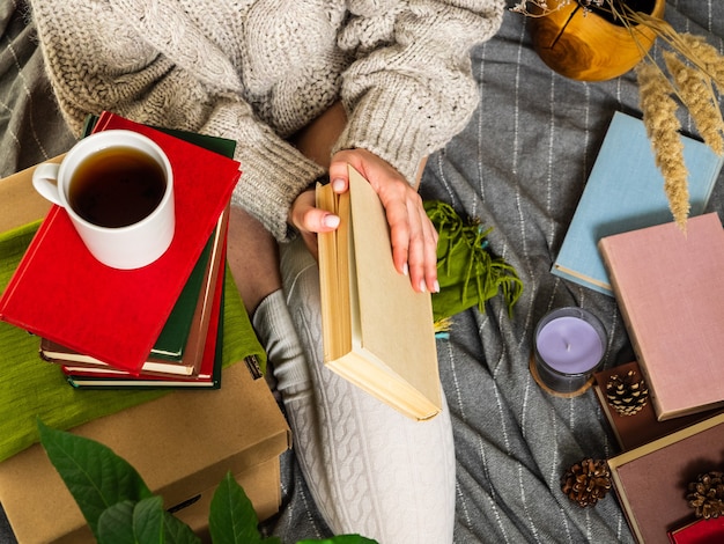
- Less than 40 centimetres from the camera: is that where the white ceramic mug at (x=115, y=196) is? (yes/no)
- no
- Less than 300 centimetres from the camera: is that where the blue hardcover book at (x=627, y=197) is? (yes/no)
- yes
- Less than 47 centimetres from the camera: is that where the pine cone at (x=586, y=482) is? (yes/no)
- no
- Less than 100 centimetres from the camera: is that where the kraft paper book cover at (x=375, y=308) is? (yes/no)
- yes
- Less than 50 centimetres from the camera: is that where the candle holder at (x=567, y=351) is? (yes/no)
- no
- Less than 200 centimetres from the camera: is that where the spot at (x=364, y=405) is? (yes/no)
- yes
